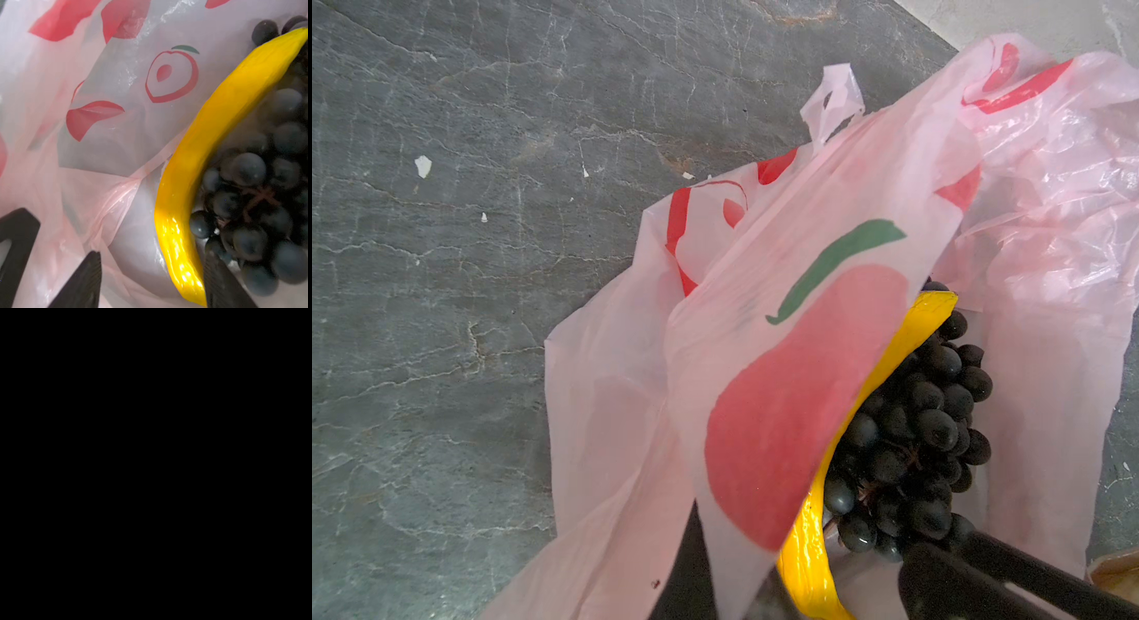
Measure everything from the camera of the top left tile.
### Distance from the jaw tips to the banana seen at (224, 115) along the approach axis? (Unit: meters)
around 0.073 m

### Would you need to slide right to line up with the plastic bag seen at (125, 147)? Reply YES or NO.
NO

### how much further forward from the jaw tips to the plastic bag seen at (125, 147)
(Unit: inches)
around 4.8 in

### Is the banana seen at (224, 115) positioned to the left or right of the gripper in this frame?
right

